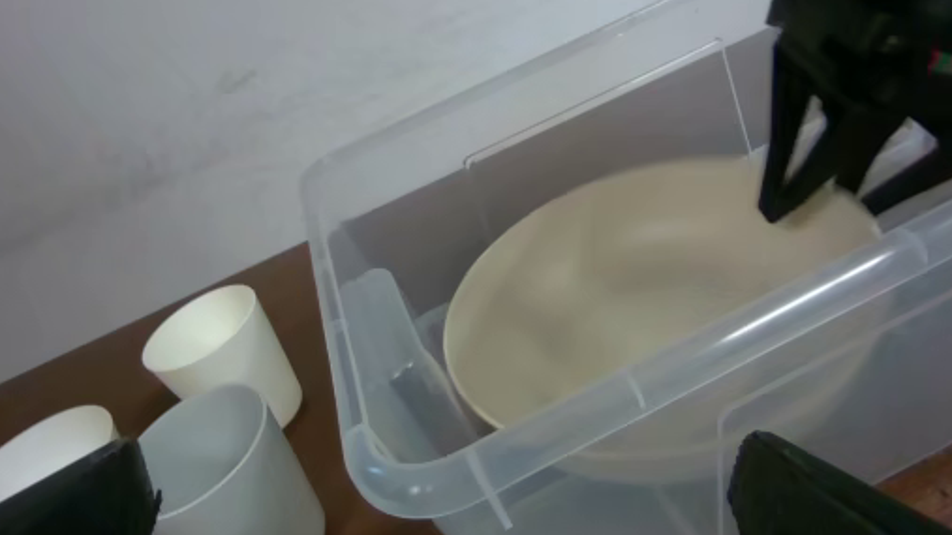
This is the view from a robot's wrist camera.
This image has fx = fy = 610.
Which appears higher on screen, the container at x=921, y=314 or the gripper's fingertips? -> The container at x=921, y=314
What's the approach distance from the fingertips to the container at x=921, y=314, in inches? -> 4.0 inches
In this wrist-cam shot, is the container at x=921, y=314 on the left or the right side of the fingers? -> Right
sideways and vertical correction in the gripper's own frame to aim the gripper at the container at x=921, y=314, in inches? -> Right 6.2 inches, then down 1.4 inches
